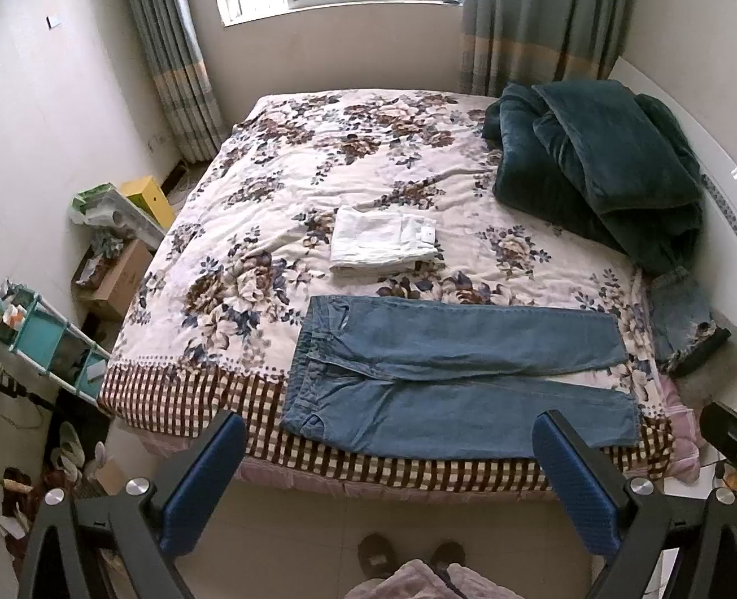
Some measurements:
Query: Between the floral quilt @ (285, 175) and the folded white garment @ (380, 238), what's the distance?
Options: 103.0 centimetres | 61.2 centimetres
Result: 61.2 centimetres
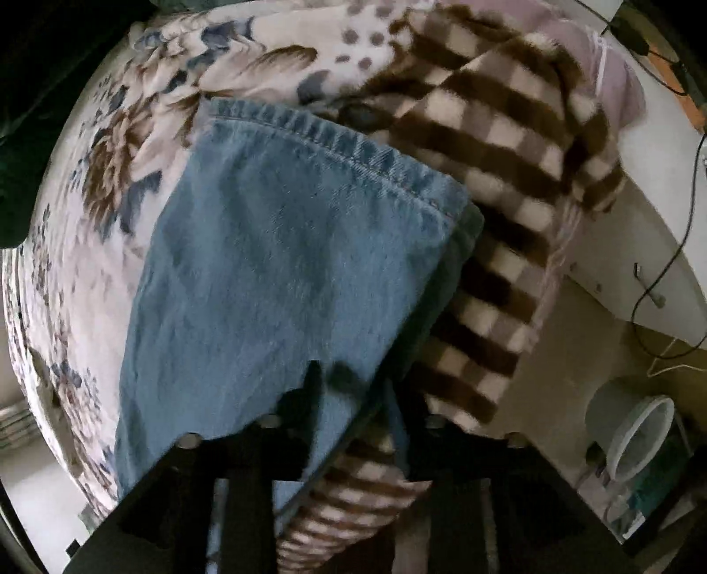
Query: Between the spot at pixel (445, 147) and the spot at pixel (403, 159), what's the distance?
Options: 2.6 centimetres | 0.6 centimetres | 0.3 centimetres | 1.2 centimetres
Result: 2.6 centimetres
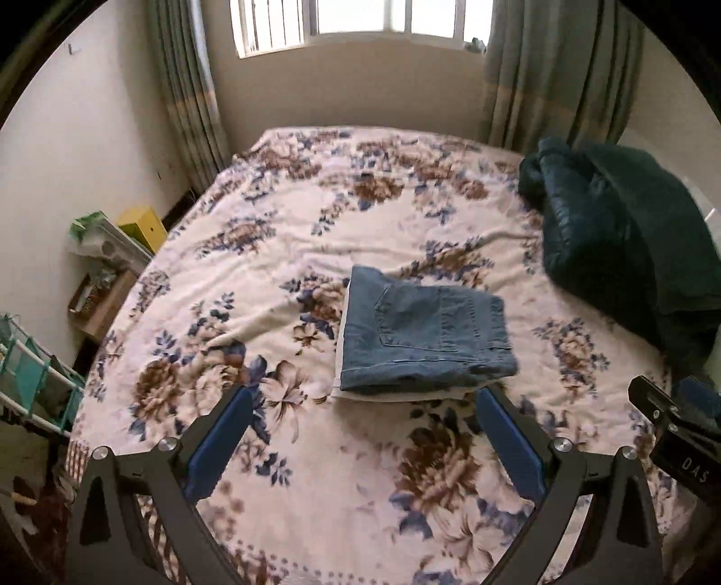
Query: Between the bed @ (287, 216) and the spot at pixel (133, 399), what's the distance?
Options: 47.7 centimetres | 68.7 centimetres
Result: 68.7 centimetres
